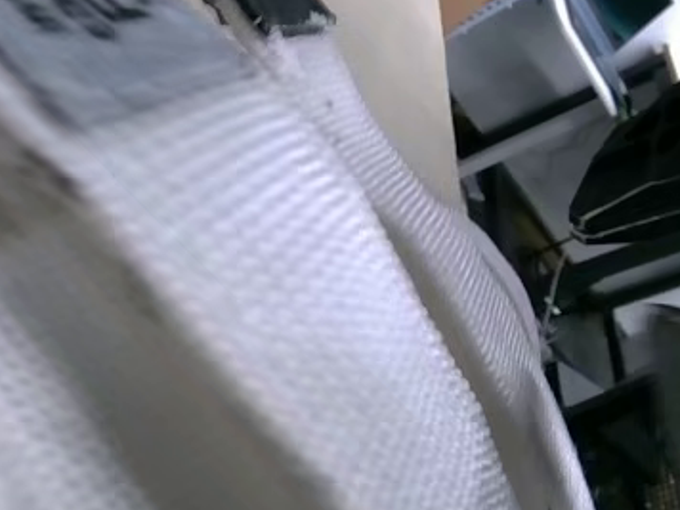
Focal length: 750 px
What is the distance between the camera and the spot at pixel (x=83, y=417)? Approximately 2.3 in.
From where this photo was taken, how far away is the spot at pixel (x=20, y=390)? Approximately 2.2 in.
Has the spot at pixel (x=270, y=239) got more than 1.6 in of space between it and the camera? Yes.
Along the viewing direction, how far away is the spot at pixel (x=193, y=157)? Approximately 2.6 in.
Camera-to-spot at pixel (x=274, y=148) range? Approximately 2.8 in.
